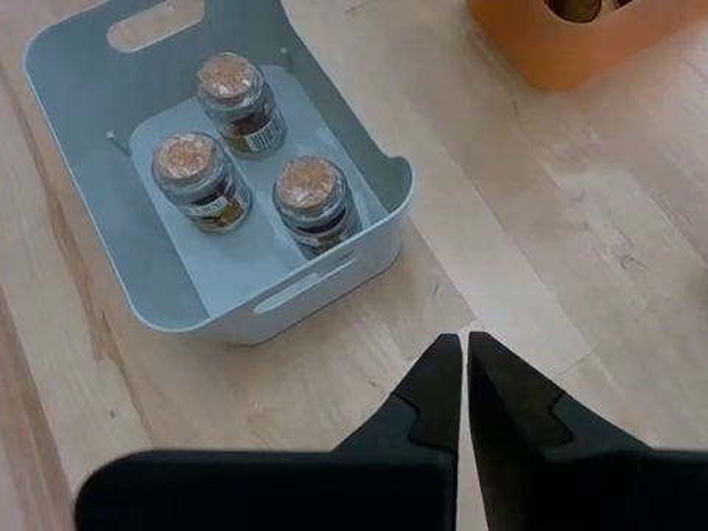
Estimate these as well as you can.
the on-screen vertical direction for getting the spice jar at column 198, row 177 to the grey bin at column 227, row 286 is down
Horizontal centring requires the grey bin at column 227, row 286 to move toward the right.
